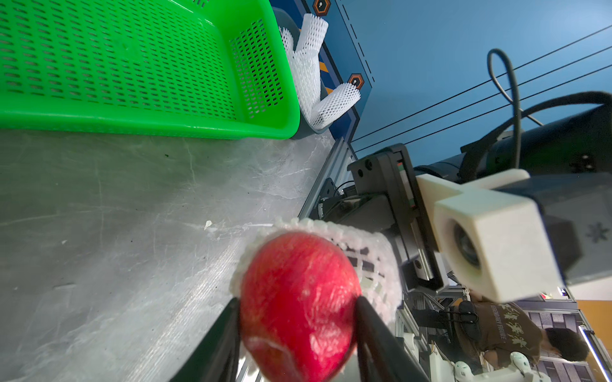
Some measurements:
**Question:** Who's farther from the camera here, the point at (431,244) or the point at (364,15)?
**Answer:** point at (364,15)

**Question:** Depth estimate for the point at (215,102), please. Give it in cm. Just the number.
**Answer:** 32.8

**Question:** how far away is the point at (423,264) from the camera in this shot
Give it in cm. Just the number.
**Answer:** 15.4

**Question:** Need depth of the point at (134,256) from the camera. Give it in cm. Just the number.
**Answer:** 21.0

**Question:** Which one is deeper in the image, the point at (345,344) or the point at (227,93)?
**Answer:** point at (227,93)

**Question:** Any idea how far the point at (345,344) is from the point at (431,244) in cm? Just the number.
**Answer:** 10.8

